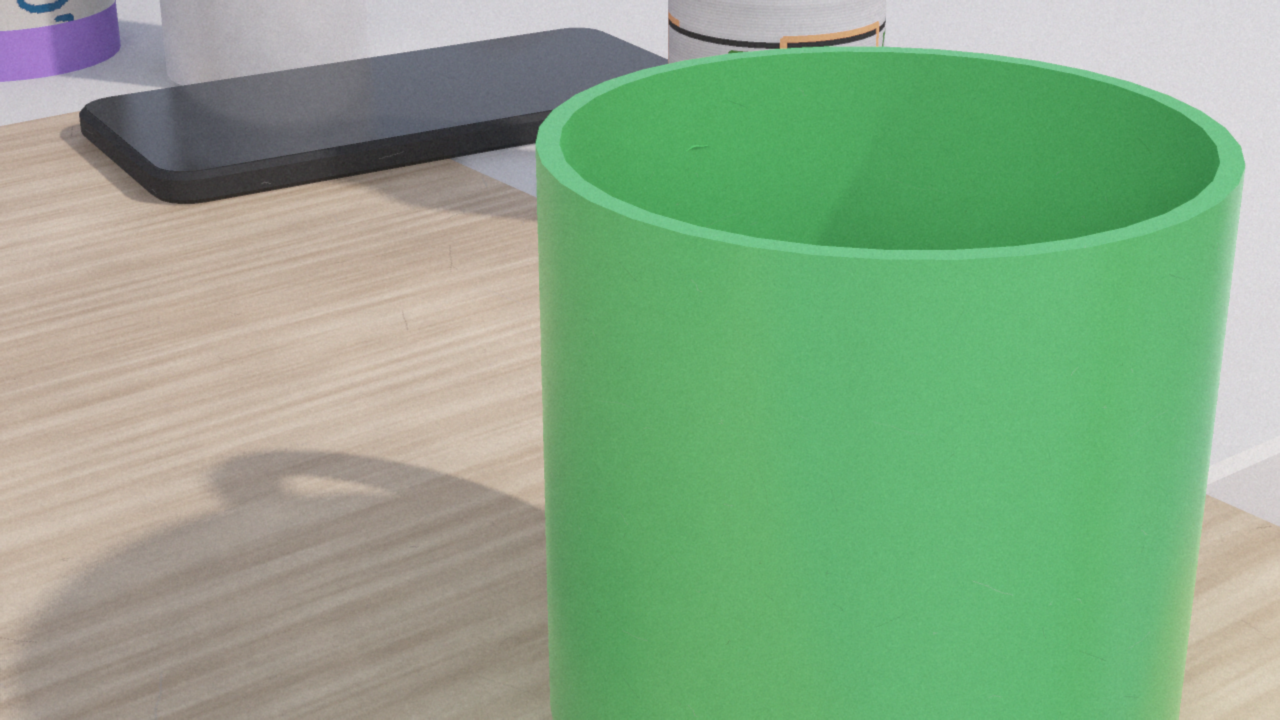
Depth of pixel [149, 187] from the viewer, in cm?
Answer:
The depth is 49.1cm.
Judge whether the mug at [877, 393] lies more than 10cm away from the camera. Answer yes or no.
Answer:
Yes
Which is further into the scene, pixel [853, 532] or the phone at [351, 114]?
Answer:
The phone at [351, 114] is more distant.
Does pixel [340, 653] lie farther from the camera than pixel [1182, 87]? Answer yes or no.
Answer:
No
From the camera's point of view, is pixel [336, 415] or pixel [959, 64] farther away?
Answer:
Pixel [336, 415], I'd say.
